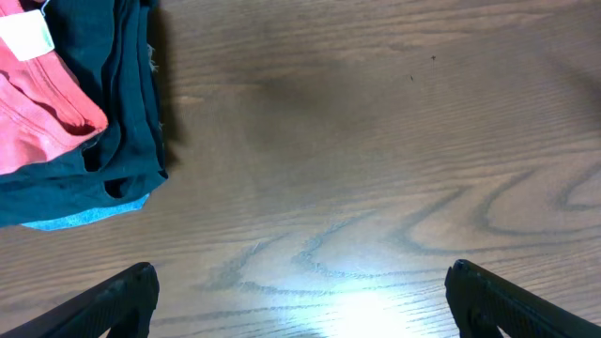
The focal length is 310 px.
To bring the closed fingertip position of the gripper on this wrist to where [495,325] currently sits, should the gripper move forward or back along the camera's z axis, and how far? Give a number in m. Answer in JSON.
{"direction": "back", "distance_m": 0.020}

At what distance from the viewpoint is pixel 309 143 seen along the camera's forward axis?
369 millimetres

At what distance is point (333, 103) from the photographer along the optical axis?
0.37 metres

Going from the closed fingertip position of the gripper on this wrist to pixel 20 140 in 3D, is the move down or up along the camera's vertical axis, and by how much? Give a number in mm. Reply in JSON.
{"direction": "up", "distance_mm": 56}

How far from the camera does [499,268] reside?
0.34 meters

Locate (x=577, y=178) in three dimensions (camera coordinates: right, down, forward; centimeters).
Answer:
(32.0, 1.1, 35.2)

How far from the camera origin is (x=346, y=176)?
362 mm

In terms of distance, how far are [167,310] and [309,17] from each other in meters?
0.40

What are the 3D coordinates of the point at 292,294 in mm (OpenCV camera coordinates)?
(-12, 143, 349)

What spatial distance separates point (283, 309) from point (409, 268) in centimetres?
15.2

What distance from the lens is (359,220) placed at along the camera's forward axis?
0.36 m

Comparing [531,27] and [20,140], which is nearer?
[20,140]

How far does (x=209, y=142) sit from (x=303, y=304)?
221 mm

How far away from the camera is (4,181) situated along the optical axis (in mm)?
276

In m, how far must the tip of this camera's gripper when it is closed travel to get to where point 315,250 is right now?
0.27

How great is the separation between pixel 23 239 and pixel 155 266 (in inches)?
6.59

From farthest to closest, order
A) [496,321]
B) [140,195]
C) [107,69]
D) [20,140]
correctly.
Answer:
[140,195] → [107,69] → [20,140] → [496,321]

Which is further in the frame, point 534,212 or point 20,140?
point 534,212

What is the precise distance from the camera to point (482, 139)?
0.36m

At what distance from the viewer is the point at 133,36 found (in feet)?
1.01

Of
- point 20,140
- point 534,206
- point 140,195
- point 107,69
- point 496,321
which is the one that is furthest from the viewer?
point 534,206

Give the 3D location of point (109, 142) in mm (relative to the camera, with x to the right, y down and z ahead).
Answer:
(-183, -26, 286)

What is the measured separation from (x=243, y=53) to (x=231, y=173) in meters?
0.15

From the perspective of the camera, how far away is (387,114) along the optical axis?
14.54 inches

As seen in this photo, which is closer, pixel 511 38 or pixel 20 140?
pixel 20 140

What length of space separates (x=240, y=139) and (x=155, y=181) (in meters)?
0.11

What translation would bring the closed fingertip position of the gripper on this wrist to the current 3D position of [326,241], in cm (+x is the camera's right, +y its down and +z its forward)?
(2.8, 5.0, 25.9)
